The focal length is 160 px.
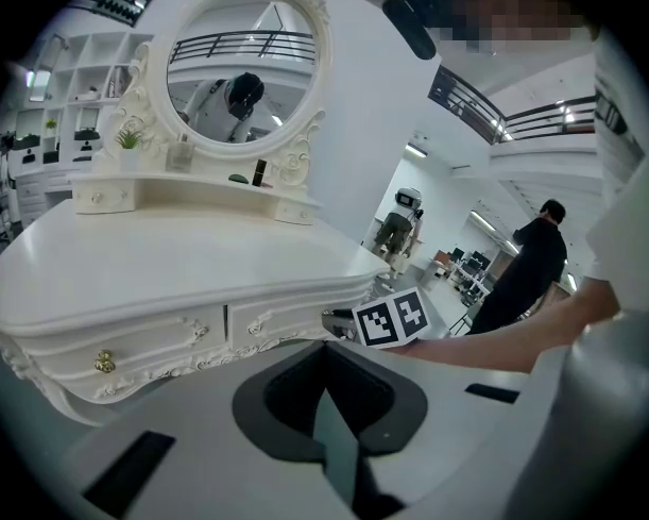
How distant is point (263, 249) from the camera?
12.69 inches

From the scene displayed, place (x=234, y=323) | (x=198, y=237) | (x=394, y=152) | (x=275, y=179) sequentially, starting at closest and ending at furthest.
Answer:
(x=234, y=323) < (x=198, y=237) < (x=275, y=179) < (x=394, y=152)

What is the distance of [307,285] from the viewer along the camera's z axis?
278 millimetres

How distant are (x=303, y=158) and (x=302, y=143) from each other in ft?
0.188

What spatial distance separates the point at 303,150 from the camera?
511mm

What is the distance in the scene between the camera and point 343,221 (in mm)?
880

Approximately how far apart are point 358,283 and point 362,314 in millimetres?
167

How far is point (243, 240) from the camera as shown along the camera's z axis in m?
0.322

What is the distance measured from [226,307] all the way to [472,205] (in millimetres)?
4699

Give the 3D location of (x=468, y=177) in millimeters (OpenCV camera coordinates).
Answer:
(2806, -1632, 2277)

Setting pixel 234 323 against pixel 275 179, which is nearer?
pixel 234 323

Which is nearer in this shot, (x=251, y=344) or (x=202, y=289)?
(x=202, y=289)

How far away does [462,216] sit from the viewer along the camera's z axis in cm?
300.7

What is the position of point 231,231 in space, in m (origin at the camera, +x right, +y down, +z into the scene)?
(-0.213, -0.066, 0.335)

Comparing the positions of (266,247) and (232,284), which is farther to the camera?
(266,247)

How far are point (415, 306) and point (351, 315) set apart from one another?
0.473ft

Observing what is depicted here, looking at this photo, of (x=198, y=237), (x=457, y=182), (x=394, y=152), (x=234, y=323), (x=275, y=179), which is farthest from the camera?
(x=457, y=182)

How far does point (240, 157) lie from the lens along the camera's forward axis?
1.318 ft

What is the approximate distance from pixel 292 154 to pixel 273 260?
1.353 ft

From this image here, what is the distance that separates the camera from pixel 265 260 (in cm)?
29.1

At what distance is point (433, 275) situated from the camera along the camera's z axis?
323.7 cm

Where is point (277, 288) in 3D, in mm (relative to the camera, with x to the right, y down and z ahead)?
(-73, 45, 243)

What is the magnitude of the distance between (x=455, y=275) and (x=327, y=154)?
18.255 ft
